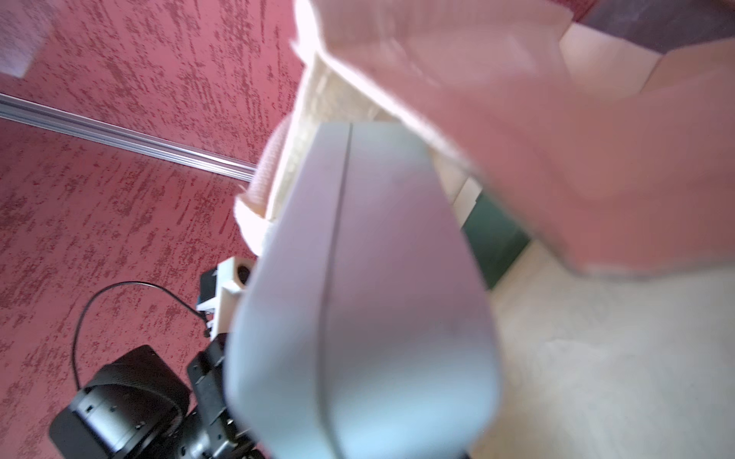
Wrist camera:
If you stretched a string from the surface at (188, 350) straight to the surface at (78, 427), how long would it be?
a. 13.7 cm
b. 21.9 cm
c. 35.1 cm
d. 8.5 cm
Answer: c.
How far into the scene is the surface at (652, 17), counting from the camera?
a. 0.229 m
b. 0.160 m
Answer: a.
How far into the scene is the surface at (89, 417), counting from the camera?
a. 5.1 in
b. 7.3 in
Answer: b.
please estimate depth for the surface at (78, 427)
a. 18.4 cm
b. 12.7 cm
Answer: a.
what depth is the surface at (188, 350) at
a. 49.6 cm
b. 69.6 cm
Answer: a.
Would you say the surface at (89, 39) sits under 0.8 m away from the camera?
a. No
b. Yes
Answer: b.
